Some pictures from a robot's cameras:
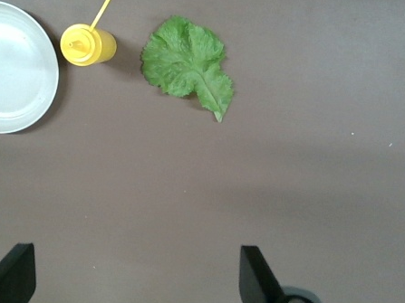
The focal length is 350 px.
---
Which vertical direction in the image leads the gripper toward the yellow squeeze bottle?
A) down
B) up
B) up
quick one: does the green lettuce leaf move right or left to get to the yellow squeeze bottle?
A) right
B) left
B) left
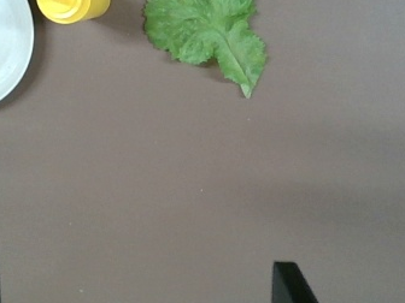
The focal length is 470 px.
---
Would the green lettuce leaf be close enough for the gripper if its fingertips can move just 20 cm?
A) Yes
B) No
B) No
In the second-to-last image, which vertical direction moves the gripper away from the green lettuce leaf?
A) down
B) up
A) down
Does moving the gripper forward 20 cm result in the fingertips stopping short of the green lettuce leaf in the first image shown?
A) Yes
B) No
A) Yes
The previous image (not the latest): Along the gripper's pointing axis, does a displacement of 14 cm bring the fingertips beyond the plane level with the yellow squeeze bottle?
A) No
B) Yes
A) No
